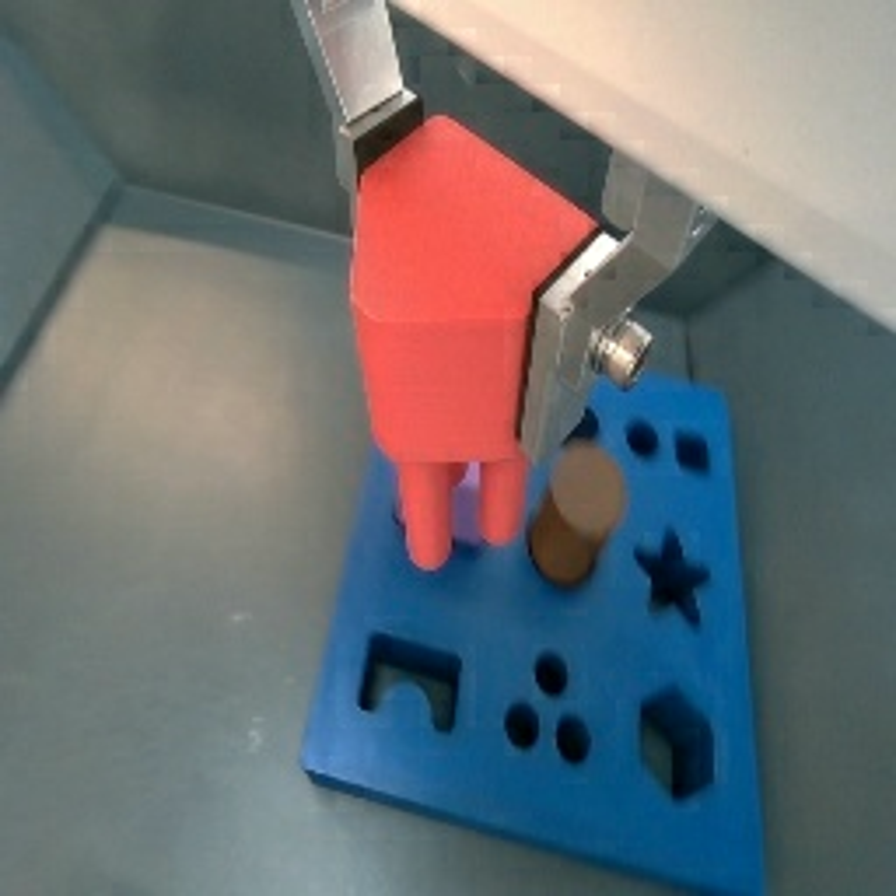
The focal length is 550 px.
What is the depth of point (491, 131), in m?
0.41
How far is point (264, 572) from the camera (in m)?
0.35
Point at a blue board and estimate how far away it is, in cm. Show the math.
Pixel: (607, 719)
Opposite edges: (346, 556), (742, 648)
Size in the image = √((742 - 346)² + (648 - 556)²) = 407 px
True size ≈ 22.6 cm
Distance = focal length × true size / size in the image = 550 × 22.6 / 407 = 30.5 cm
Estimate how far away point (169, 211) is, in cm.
47.7
